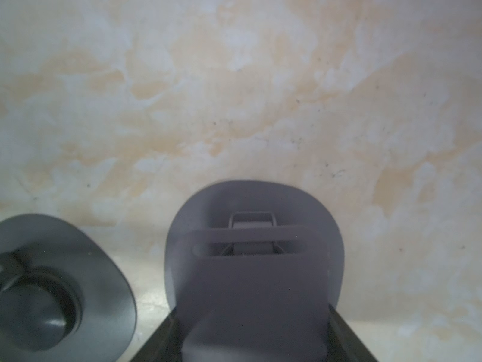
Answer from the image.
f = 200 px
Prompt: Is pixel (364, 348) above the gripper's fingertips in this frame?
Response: No.

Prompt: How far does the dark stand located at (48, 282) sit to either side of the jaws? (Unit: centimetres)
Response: 9.8 cm to the left.

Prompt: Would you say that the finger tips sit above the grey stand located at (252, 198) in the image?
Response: No.

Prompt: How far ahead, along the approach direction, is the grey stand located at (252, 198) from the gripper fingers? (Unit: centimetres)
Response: 1.6 cm.

